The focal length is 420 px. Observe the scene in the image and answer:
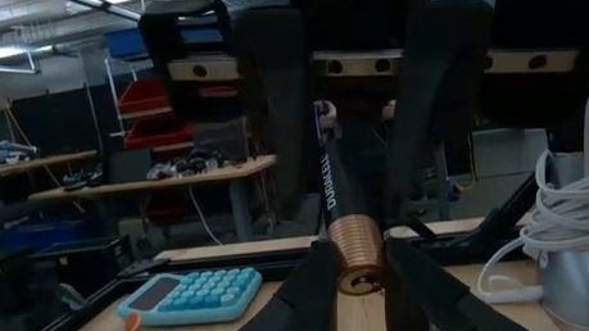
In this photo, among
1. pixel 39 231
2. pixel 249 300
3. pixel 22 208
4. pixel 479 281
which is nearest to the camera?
pixel 479 281

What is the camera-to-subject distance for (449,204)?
3343mm

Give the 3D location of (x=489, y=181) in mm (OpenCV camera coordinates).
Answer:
(1780, 146, 3708)

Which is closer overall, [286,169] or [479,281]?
[286,169]

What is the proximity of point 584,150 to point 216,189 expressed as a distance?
2.74 metres

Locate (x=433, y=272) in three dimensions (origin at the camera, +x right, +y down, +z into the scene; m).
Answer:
(0.028, 0.022, 0.081)

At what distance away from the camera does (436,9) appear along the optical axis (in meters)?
0.14

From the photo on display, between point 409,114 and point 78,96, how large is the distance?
15.688 feet

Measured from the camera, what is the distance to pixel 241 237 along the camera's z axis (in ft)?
9.65

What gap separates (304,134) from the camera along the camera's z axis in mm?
134

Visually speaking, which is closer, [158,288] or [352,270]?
[352,270]

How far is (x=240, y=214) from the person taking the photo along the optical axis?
2.88 metres

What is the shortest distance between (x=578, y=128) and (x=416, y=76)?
0.28 metres

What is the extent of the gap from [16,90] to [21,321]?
3.21 metres

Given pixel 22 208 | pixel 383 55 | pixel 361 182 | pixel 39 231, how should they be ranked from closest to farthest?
1. pixel 361 182
2. pixel 383 55
3. pixel 39 231
4. pixel 22 208

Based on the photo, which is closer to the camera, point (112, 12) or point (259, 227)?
point (259, 227)

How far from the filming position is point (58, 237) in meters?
2.71

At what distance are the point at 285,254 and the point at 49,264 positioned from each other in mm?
2109

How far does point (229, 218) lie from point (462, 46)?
2.95 metres

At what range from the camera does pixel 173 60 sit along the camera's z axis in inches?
7.42

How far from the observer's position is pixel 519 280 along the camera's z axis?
427 mm

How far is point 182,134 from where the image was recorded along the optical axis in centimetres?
342.6

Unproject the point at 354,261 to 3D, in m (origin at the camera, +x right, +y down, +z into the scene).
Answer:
(0.014, 0.023, 0.097)
